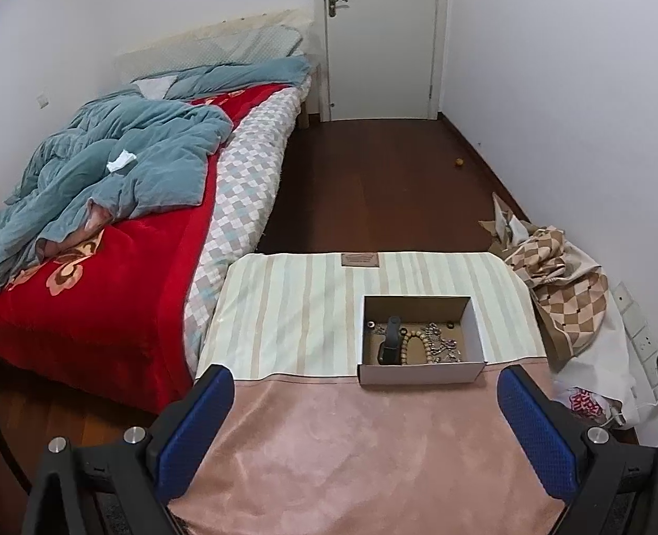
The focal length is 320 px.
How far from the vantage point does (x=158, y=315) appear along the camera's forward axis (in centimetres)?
52.2

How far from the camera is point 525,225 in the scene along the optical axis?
1.085 m

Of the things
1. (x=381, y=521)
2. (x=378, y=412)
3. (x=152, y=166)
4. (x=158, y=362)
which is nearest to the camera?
(x=381, y=521)

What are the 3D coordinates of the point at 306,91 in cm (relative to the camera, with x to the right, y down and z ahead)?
(-15.7, -104.9, 170.9)

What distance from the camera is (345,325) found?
0.543m

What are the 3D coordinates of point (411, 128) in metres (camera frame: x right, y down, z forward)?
(0.609, -1.067, 2.225)

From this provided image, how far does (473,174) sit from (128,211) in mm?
1764

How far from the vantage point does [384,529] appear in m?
0.309

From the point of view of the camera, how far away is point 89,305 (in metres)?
0.543

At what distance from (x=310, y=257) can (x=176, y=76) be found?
2.066 metres

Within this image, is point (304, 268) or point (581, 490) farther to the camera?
point (304, 268)

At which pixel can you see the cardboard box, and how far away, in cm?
(422, 371), 41.7 cm

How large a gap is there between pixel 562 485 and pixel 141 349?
65.5cm

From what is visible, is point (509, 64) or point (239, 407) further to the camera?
point (509, 64)

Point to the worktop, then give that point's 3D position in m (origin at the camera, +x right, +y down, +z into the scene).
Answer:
[361, 467], at (0.039, 0.274, 0.376)

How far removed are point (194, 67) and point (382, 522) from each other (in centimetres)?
258.8

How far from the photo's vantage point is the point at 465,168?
5.842ft

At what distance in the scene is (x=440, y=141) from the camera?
6.706ft

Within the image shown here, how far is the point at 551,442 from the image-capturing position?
63 mm
